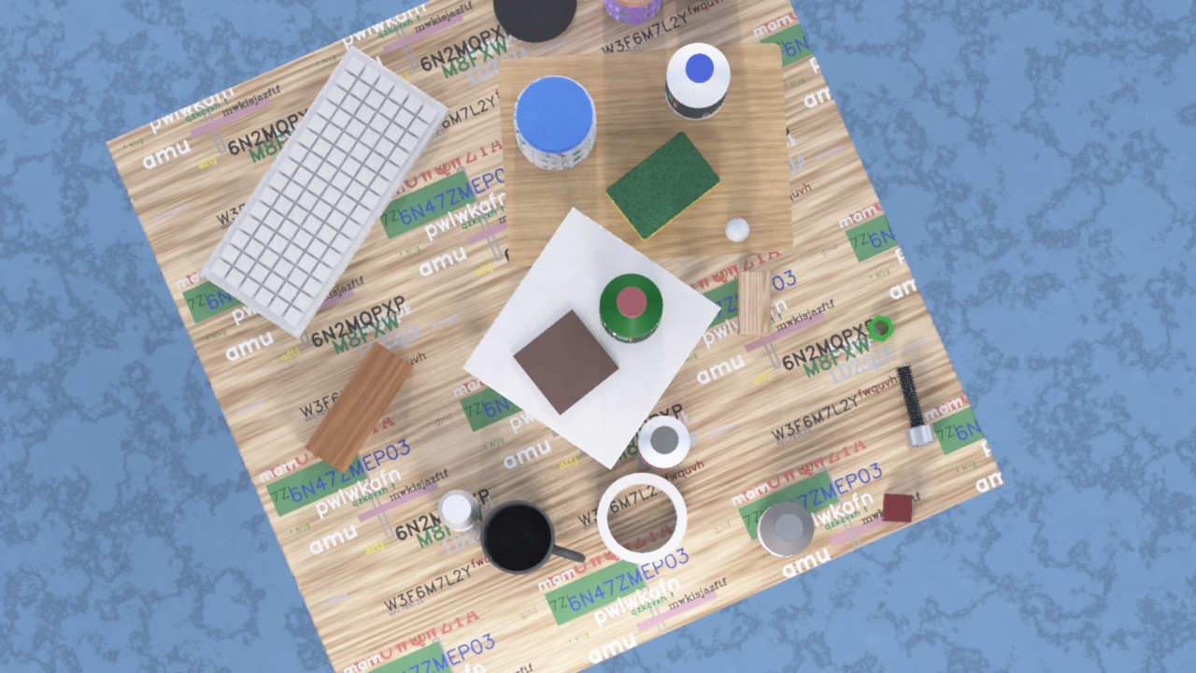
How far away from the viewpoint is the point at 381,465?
4.00m

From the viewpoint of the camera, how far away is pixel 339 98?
4.01m

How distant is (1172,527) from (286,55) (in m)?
1.26

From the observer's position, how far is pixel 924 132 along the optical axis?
4631mm

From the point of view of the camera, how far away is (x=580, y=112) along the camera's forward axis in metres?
3.88

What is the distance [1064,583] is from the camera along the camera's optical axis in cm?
458.9

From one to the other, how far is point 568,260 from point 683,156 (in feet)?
0.81

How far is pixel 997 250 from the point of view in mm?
4620

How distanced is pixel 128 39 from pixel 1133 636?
57.89 inches

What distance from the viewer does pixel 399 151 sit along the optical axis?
13.146 ft

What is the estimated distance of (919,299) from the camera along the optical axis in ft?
13.16

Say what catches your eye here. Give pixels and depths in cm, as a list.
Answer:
- block (359, 407): 395.9 cm
- bottle (458, 510): 388.6 cm

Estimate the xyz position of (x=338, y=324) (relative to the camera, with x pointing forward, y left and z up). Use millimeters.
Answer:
(4010, 284, 13)

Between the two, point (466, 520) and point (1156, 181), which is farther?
point (1156, 181)

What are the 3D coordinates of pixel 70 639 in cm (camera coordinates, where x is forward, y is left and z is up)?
(458.5, 65.9, -37.9)

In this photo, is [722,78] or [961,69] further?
[961,69]

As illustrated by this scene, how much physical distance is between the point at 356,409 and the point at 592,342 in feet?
1.01
